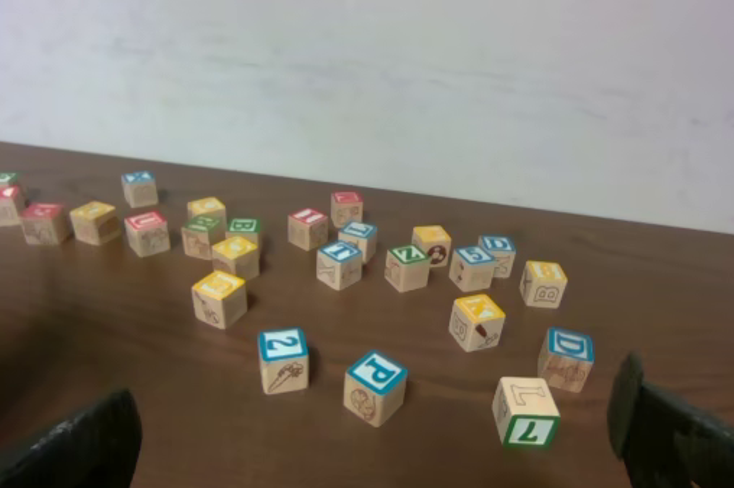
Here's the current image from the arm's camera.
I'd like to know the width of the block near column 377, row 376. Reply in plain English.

4.2 cm wide.

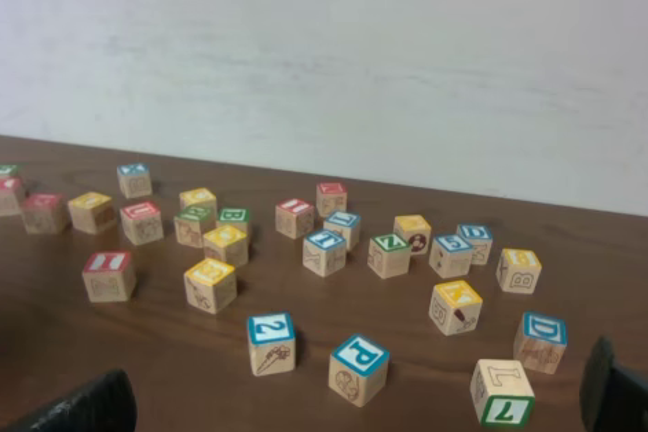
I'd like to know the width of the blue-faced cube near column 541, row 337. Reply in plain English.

3.4 cm wide.

